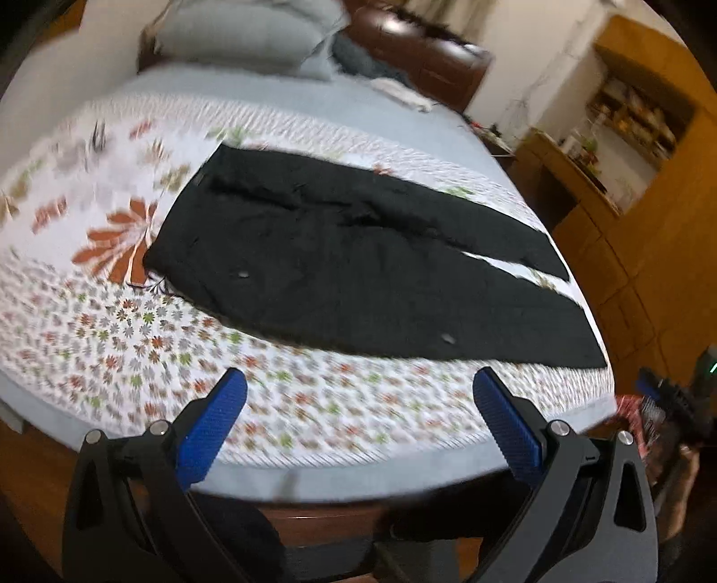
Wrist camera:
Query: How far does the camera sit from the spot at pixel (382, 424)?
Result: 266 millimeters
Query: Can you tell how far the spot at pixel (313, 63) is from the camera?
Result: 811 millimeters
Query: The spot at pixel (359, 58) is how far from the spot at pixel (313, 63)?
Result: 373 millimeters
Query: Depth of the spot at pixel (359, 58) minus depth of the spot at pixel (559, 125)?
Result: -578 millimeters
